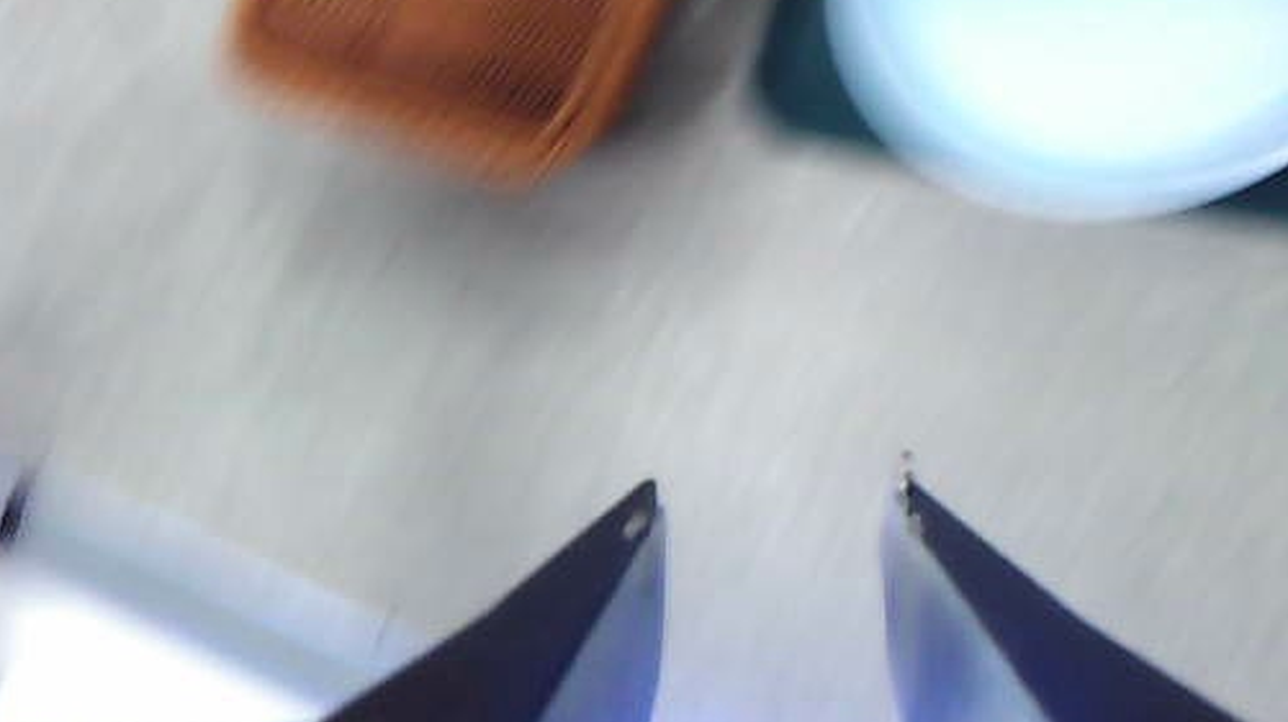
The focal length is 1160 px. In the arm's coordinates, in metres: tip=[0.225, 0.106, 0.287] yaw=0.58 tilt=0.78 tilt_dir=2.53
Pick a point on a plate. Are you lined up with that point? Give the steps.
Plate: at (1140, 83)
Going straight down, the gripper lands at: (1074, 658)
Offset right in the image ≈ 0.038 m
Offset up in the image ≈ 0.188 m
Image right, in the arm's axes = (cos(yaw), sin(yaw)) = (cos(0.58), sin(0.58)) = (0.836, 0.548)
Image up, in the arm's axes = (-sin(yaw), cos(yaw)) = (-0.548, 0.836)
Move = offset right · image right + offset up · image up = 0.038 · (0.836, 0.548) + 0.188 · (-0.548, 0.836) = (-0.071, 0.178) m
Goal = tip + move = (0.225, 0.106) + (-0.071, 0.178) = (0.154, 0.284) m
Length of the move = √((-0.071)² + 0.178²) = 0.192 m
Lined up (within 0.02 m)? 0.192 ≥ 0.02, so no
